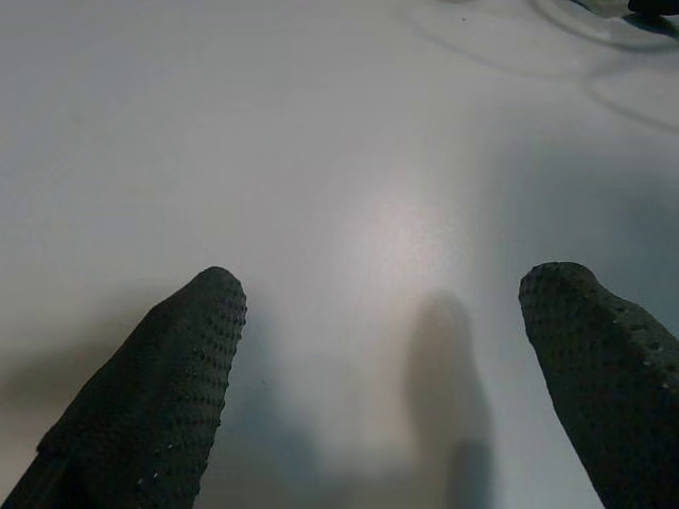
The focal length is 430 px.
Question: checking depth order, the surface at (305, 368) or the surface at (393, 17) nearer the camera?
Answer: the surface at (305, 368)

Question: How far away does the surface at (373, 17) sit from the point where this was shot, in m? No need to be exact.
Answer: 0.24 m

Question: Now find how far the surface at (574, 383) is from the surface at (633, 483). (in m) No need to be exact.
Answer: 0.02 m

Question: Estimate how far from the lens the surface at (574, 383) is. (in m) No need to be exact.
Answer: 0.08 m

